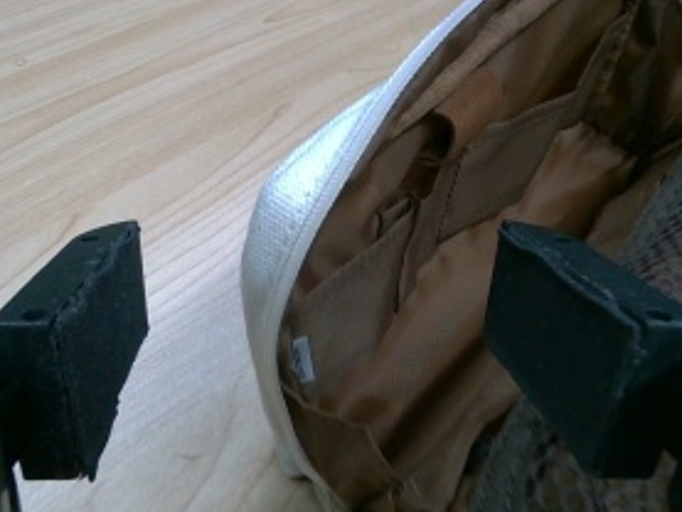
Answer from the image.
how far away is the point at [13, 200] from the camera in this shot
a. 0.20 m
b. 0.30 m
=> a.
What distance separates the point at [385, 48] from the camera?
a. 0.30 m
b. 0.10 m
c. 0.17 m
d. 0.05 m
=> a.
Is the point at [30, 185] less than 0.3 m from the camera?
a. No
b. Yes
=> b.
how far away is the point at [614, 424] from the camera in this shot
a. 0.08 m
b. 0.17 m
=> a.
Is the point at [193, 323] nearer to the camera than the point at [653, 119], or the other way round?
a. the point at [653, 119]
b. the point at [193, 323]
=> b.
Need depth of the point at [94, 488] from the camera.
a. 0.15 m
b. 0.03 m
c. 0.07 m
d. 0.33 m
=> a.
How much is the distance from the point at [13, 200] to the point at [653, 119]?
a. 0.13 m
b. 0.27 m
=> b.
